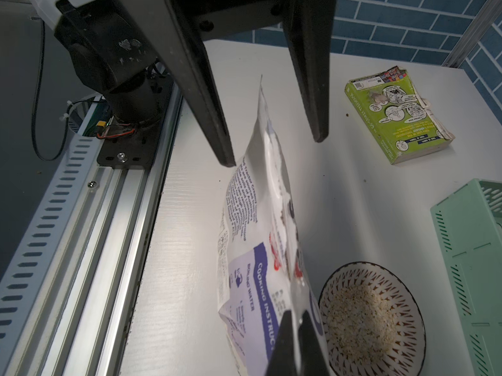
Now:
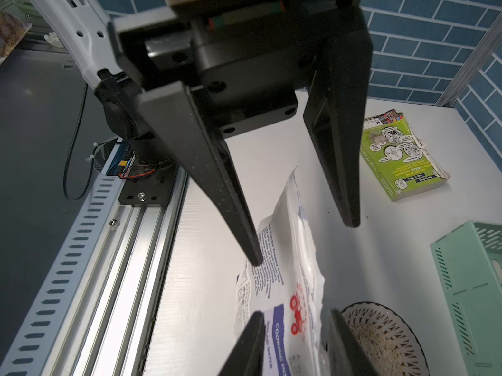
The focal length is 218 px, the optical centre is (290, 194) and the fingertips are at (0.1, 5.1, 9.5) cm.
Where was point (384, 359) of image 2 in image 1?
[378, 318]
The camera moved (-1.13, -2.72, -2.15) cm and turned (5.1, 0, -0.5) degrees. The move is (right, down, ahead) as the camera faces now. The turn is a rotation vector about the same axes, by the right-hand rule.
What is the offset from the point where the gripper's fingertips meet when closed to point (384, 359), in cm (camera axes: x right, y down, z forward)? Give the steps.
Same point in image 1: (378, 318)
Lens distortion: small, but non-square pixels can throw off triangulation
Estimated depth ≈ 26.2 cm
Right of the camera ≈ 11.3 cm
Down from the camera ≈ 18.5 cm
From the fingertips = (right, down, depth) - fingertips = (11.3, 18.5, 26.2) - (0.1, 5.1, 9.5) = (11.2, 13.4, 16.7) cm
Would closing now pinch that exact spot? no
